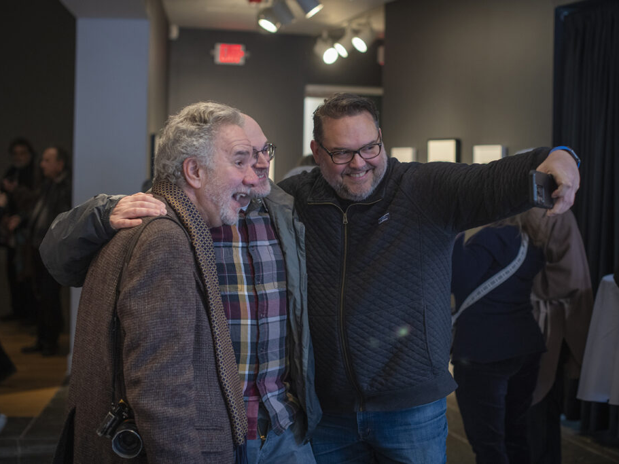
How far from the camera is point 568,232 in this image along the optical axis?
3164mm

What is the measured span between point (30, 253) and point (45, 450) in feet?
9.29

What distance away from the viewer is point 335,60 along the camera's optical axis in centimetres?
817

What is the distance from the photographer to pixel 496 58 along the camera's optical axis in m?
5.32

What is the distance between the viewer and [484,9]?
5442 millimetres

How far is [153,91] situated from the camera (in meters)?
5.73

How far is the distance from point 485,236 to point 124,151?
3.00 m

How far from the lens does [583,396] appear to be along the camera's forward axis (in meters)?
3.51

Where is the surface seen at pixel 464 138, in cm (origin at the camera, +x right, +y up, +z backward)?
(127, 77, -573)

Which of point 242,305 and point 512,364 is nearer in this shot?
point 242,305

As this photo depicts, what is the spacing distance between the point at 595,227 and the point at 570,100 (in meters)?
0.86

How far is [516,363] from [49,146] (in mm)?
6655

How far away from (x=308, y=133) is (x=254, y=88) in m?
0.86

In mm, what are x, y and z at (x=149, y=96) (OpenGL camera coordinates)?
(-1172, 989, -5166)

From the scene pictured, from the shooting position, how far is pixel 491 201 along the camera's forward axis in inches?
66.3

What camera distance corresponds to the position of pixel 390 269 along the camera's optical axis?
6.09ft

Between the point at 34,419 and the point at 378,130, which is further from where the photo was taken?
the point at 34,419

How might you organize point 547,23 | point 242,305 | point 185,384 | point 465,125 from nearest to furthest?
point 185,384, point 242,305, point 547,23, point 465,125

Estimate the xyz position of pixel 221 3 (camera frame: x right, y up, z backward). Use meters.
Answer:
(-0.87, 2.27, -7.02)

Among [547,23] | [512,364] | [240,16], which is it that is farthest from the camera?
[240,16]

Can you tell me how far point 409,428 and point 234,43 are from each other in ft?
23.8

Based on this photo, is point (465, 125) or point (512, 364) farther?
point (465, 125)

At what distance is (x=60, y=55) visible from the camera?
8155mm
